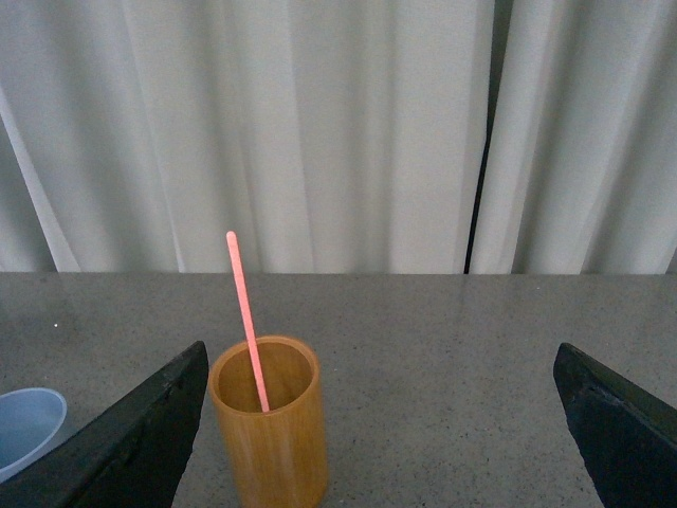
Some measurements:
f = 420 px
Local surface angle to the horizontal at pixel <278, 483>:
90 degrees
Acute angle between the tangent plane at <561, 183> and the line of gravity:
0 degrees
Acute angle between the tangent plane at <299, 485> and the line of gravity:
1 degree
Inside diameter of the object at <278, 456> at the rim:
7.3 cm
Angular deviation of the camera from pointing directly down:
60 degrees
